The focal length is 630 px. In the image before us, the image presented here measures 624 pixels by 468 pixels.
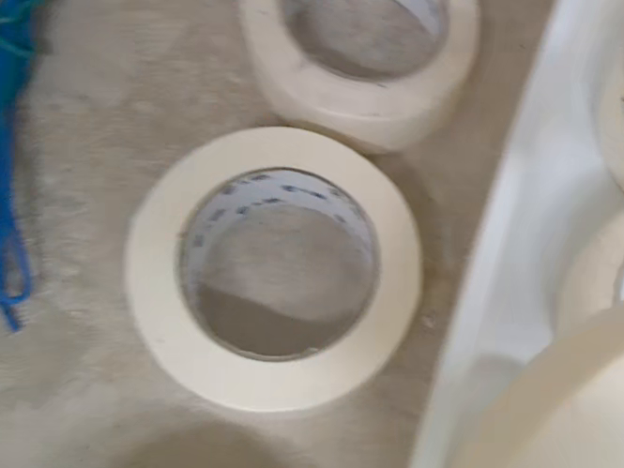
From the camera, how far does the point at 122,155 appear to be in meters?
0.337

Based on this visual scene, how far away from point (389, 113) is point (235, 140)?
68 millimetres

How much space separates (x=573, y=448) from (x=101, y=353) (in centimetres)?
26.4

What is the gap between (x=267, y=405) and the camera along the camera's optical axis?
260mm

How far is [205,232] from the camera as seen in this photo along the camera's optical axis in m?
0.306

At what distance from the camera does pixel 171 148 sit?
13.27 inches

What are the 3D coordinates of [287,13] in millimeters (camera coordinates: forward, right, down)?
(330, -8, -100)

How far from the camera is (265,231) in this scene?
0.322 metres

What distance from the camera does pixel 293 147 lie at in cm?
29.5

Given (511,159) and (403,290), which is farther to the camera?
(403,290)

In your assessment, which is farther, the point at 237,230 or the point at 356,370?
the point at 237,230

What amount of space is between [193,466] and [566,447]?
241 millimetres

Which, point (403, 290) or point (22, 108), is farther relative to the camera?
point (22, 108)

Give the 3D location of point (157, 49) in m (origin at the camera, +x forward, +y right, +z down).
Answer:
(0.356, -0.070, -0.085)

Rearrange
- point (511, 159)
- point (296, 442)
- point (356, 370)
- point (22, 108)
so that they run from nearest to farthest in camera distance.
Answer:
1. point (511, 159)
2. point (356, 370)
3. point (296, 442)
4. point (22, 108)

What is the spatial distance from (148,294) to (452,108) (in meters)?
0.164

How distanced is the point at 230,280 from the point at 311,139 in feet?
0.237

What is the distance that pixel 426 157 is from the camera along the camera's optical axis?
332 millimetres

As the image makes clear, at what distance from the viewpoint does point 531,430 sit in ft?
0.241

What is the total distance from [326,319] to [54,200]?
12.9 centimetres

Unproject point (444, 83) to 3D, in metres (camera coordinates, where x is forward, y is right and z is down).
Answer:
(0.304, 0.064, -0.068)

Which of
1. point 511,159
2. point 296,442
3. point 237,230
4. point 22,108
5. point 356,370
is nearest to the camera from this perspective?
point 511,159

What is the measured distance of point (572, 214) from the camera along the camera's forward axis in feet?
1.032
